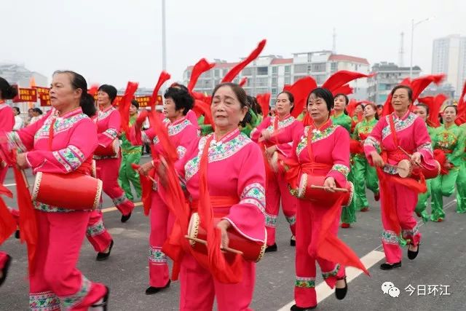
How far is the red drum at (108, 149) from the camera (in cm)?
557.0
